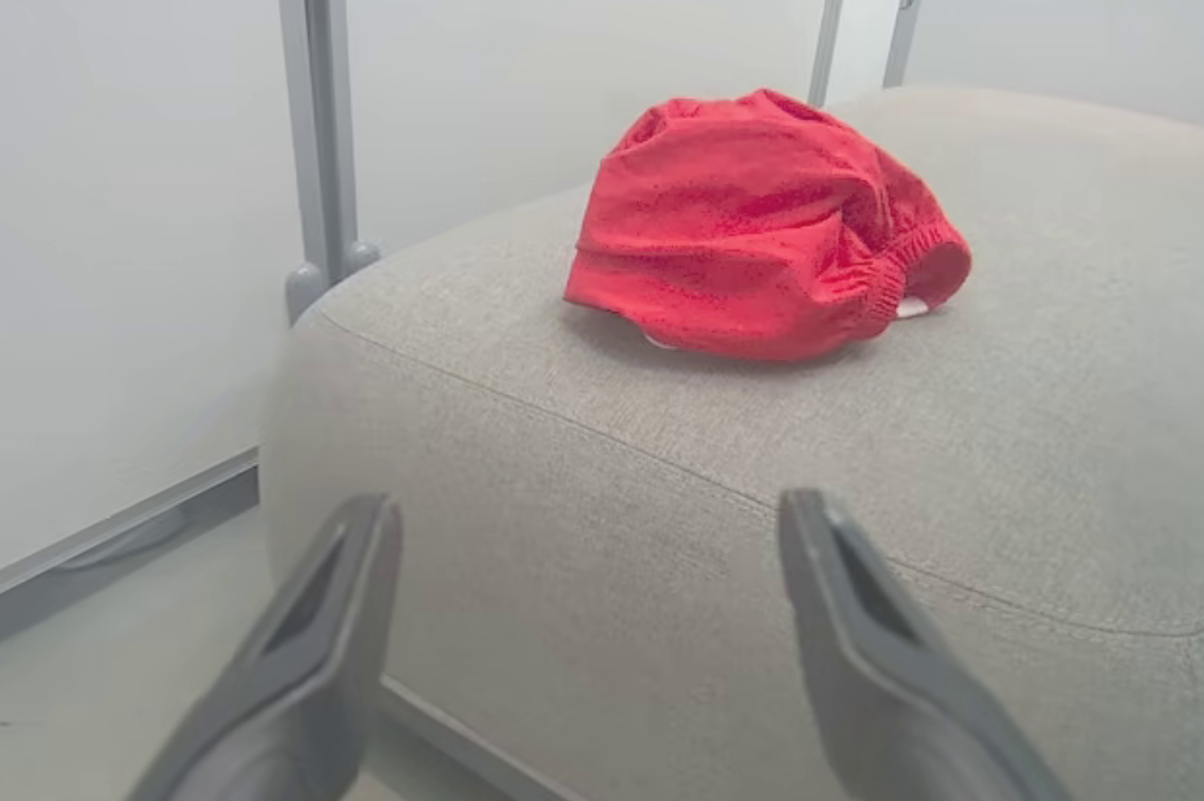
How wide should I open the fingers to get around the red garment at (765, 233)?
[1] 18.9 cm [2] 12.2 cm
[2]
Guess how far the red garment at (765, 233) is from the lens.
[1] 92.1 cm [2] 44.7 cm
[2]
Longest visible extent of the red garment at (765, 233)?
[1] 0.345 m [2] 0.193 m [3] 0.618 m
[2]
